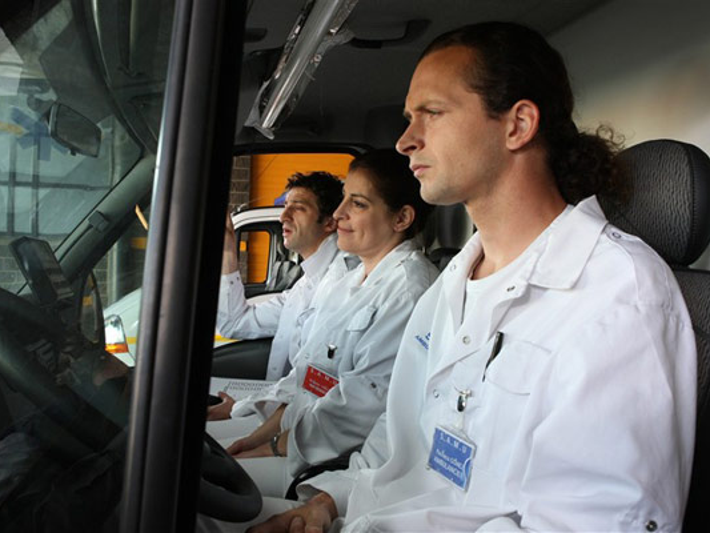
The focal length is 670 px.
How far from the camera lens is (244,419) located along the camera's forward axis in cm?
236

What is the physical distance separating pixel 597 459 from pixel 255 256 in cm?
498

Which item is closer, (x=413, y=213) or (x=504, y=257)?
(x=504, y=257)

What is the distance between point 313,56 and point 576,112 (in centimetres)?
83

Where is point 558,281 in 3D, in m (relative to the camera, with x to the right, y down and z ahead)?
(0.35, 0.03, 1.14)

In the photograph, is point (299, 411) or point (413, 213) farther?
point (413, 213)

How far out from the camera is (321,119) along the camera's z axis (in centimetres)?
328

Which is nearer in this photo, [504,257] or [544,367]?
[544,367]

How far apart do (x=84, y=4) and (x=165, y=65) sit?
20 cm

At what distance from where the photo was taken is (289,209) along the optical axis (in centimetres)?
337

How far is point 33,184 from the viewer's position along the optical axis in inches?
29.9

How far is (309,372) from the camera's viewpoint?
2.31m

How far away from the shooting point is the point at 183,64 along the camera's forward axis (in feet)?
2.06

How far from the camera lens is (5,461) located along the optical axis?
778 mm

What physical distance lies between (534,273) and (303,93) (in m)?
1.81

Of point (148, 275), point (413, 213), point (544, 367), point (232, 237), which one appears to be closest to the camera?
point (148, 275)

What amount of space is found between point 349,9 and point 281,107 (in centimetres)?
79

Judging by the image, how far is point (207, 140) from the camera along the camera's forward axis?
0.62 meters

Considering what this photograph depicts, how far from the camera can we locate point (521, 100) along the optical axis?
4.44 ft

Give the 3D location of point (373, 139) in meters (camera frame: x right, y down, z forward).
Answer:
(0.09, -0.62, 3.26)

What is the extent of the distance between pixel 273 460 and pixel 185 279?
147cm

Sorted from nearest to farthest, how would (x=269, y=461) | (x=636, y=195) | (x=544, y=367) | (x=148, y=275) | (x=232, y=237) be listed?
1. (x=148, y=275)
2. (x=544, y=367)
3. (x=636, y=195)
4. (x=269, y=461)
5. (x=232, y=237)

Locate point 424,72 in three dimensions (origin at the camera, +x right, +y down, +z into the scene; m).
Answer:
(0.15, -0.42, 1.45)
